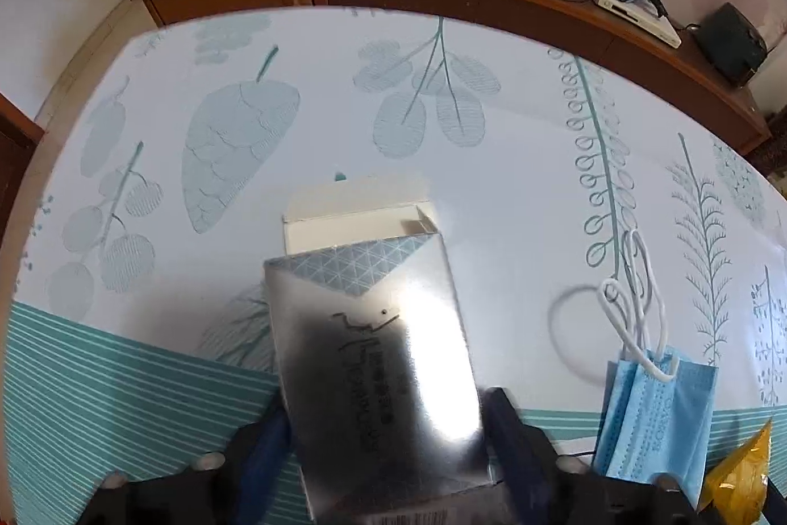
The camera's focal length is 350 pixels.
If a printed copy of the photo were rotated by 180 degrees once, where would the blue face mask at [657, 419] be, left or right? left
To move the blue face mask farther from the middle of the picture, which way would it have to go, left or right? right
